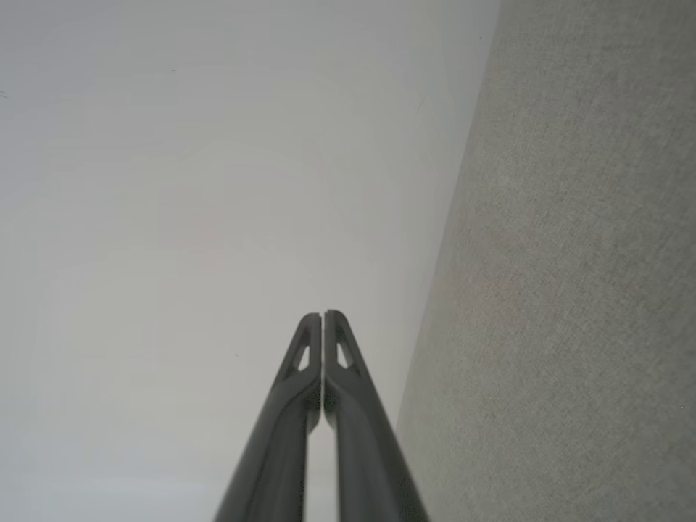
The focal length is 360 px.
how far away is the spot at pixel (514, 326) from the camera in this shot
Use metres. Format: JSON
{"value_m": 0.247}
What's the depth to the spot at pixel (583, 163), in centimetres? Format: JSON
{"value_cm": 19.2}
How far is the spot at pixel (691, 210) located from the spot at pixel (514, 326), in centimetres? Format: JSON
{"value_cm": 12.6}
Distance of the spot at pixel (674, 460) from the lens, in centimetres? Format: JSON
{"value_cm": 14.4}
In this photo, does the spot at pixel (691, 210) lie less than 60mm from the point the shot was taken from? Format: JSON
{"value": false}
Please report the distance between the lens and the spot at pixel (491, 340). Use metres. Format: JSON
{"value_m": 0.275}
